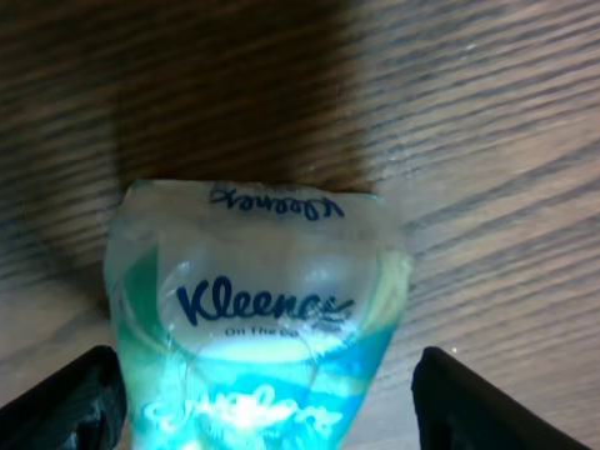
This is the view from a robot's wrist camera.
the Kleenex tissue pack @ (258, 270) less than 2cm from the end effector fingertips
no

